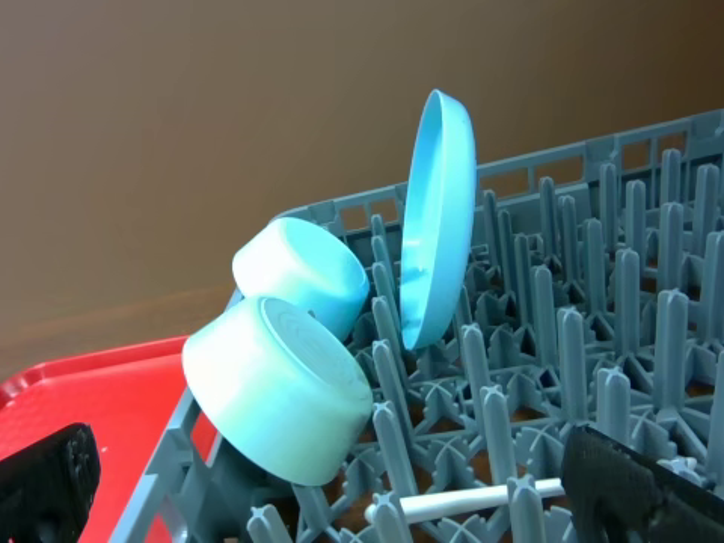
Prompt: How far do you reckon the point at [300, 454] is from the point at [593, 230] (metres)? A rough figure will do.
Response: About 0.27 metres apart.

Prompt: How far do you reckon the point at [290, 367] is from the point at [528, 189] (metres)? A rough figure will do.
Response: About 0.38 metres apart.

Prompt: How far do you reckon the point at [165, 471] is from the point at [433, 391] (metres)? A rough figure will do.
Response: About 0.18 metres apart.

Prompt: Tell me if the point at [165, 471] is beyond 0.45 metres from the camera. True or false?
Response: false

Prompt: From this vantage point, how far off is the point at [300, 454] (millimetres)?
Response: I'd estimate 246 millimetres.

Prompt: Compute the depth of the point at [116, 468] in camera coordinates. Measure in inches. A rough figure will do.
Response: I'd estimate 15 inches.

